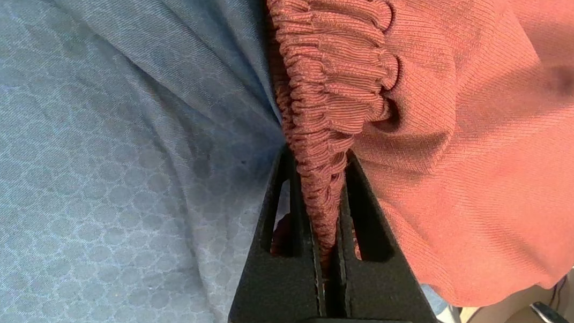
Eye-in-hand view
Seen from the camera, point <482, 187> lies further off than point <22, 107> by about 0.077 m.
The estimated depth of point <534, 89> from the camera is 0.181 m.
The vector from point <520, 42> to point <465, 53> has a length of 0.036 m.
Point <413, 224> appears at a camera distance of 0.164 m.
